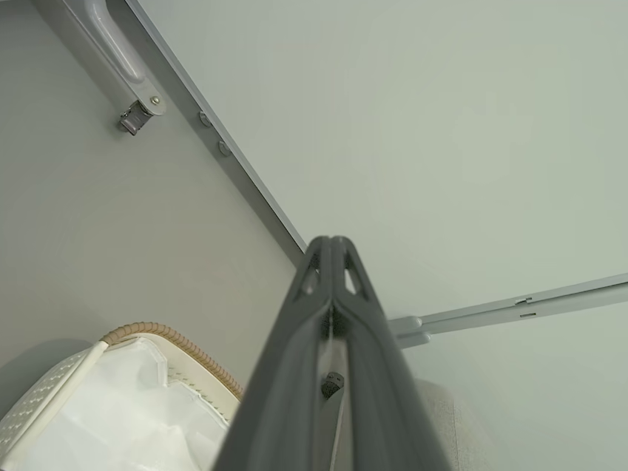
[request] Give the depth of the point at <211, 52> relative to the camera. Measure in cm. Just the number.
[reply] 62.0
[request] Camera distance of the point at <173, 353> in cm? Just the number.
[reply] 42.0
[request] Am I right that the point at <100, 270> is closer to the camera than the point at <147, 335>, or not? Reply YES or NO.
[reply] NO
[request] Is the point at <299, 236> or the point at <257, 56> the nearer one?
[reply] point at <257, 56>
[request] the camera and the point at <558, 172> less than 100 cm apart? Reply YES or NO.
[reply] YES
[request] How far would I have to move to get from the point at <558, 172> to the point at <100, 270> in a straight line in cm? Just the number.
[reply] 74.8
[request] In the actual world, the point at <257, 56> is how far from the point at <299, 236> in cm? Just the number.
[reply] 38.4
